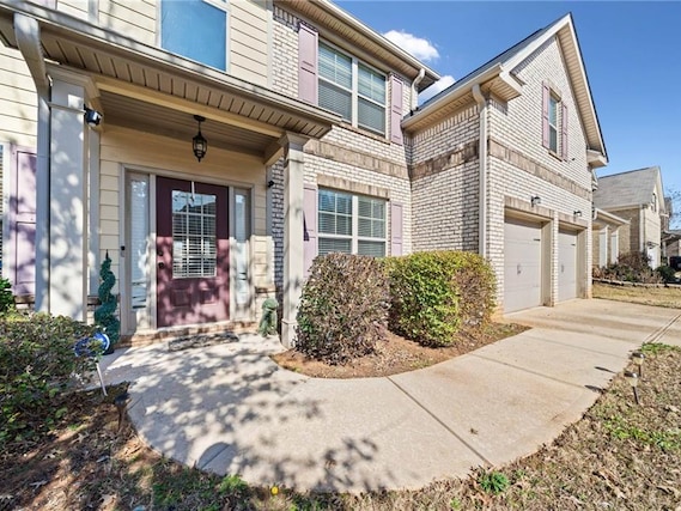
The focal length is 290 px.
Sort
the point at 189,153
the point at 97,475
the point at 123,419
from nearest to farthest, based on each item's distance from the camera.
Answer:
1. the point at 97,475
2. the point at 123,419
3. the point at 189,153

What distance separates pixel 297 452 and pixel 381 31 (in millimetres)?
7830

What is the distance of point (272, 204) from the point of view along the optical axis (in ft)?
17.7

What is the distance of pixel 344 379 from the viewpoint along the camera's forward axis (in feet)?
11.0

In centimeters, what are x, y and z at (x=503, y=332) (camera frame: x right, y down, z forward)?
(302, 142, 527)

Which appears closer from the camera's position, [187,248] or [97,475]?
[97,475]

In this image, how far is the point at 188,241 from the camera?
4882 millimetres

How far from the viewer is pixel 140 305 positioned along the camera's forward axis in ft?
14.9

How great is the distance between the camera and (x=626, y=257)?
527 inches

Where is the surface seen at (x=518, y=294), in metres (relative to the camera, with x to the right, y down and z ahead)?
(4.49, 1.00, 7.12)

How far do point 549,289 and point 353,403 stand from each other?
745 centimetres

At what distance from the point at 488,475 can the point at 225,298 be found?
4482 mm

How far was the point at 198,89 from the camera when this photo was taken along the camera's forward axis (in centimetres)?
343

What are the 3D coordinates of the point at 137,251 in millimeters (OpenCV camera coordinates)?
(-3038, -51, 4552)

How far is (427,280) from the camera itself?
4476 millimetres

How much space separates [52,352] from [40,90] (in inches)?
98.1

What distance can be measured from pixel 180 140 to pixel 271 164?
1417mm

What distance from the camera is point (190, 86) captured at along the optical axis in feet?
11.1

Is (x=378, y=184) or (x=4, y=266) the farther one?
(x=378, y=184)

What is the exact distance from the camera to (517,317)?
6477 mm

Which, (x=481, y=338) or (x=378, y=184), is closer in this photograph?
(x=481, y=338)

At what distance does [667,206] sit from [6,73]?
149 feet

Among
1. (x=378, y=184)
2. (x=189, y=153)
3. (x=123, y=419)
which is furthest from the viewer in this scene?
(x=378, y=184)
